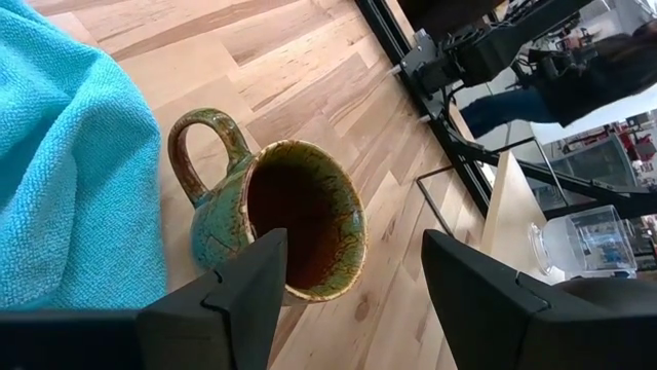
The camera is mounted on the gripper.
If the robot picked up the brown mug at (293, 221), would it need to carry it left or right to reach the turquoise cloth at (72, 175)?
left
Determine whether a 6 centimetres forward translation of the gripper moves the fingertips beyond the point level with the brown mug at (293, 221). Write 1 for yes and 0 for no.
0
